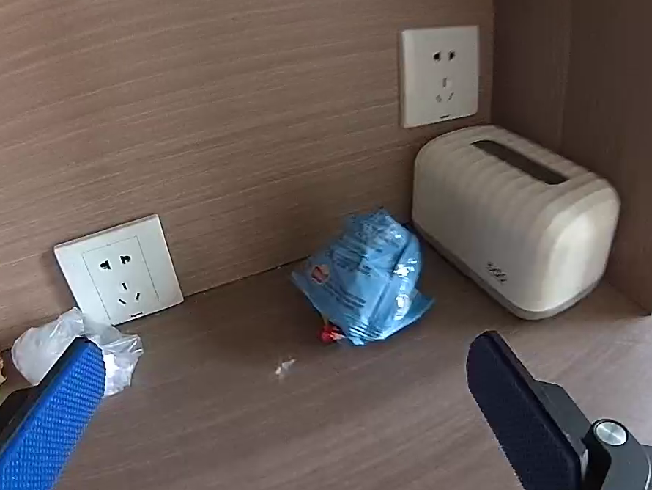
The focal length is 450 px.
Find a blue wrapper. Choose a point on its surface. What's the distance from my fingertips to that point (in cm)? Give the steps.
Where the fingertips would meet: at (289, 343), depth ≈ 12.9 cm
Blue wrapper: at (362, 284), depth ≈ 28.4 cm
Ahead = object depth - fingertip depth = 28.4 - 12.9 = 15.5 cm
Right of the fingertips ≈ 4.8 cm
Down from the fingertips ≈ 0.5 cm
Straight-line distance = sqrt(ahead^2 + right^2 + down^2) = sqrt(15.5^2 + 4.8^2 + 0.5^2) = 16.2 cm
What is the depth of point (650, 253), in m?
0.267
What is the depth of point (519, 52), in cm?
34.9
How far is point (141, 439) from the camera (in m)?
0.258
